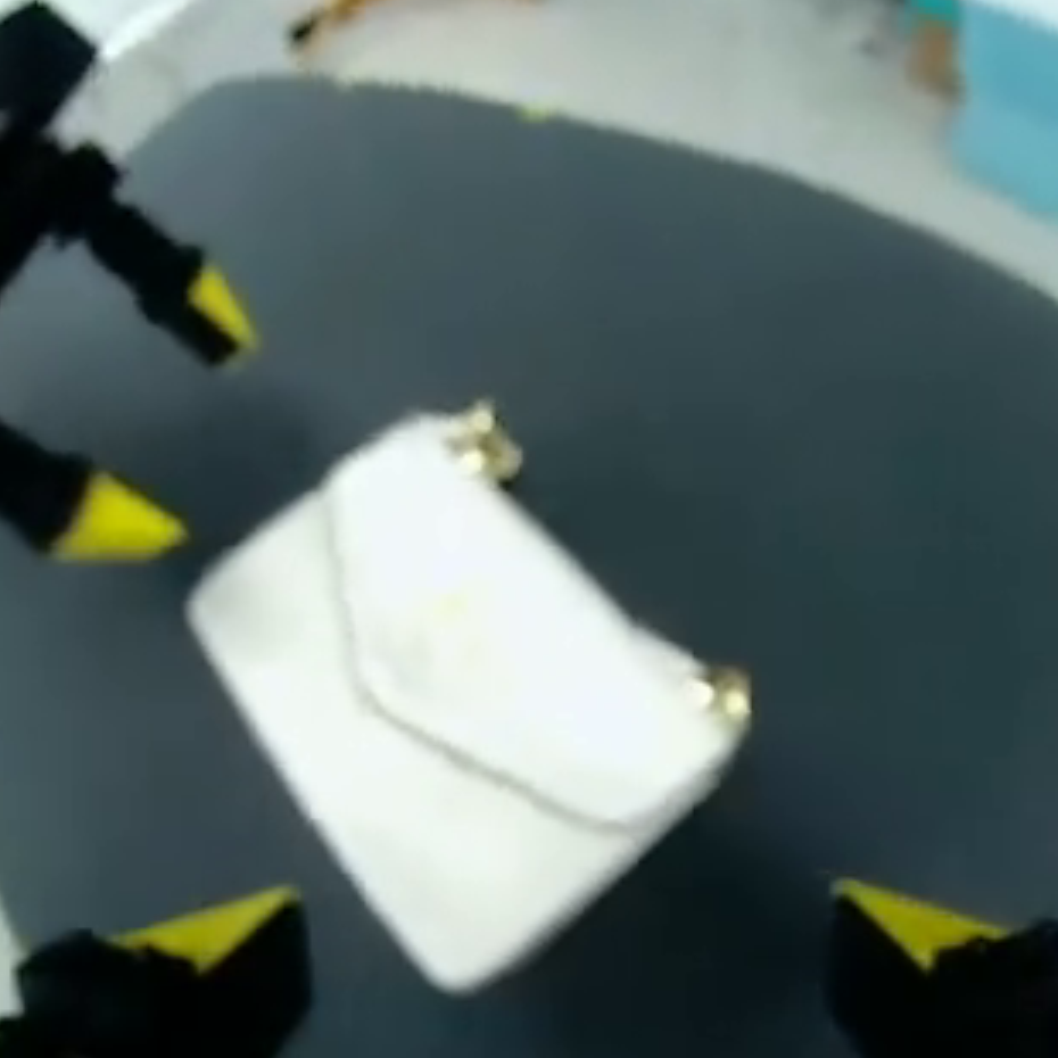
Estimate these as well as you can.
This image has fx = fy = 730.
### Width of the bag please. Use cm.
13.9

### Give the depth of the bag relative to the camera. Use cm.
25.6

